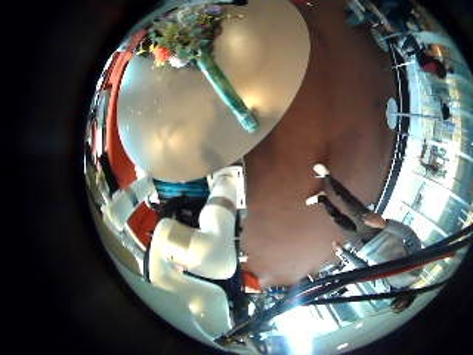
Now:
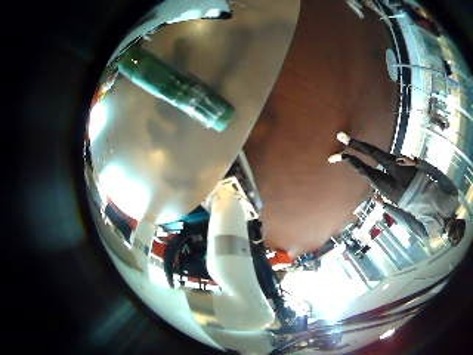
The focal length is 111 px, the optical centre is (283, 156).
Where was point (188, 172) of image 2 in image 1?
[220, 148]
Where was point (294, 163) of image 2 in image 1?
[285, 187]
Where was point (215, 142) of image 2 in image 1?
[243, 137]
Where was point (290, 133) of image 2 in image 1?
[287, 160]
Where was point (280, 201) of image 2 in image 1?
[263, 222]
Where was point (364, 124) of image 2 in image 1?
[355, 165]
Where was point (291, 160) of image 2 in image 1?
[283, 184]
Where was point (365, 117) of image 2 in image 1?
[357, 159]
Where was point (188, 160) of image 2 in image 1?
[224, 141]
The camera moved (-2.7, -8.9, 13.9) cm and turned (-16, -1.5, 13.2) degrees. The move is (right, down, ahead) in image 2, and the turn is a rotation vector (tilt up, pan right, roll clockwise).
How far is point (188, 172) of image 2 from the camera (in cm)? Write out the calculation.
In image 1: (220, 148)
Lens distortion: too large to triangulate
Estimated depth ≈ 14.5 cm
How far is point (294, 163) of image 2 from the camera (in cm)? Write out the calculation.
In image 1: (285, 187)
Lens distortion: small
With the camera's turn undone = (285, 187) rotated by (16, 1.5, -13.2) degrees = (291, 154)
Disparity in y = 154 - 163 = -9 px, too small to triangulate
Estimated depth ≈ 120.9 cm
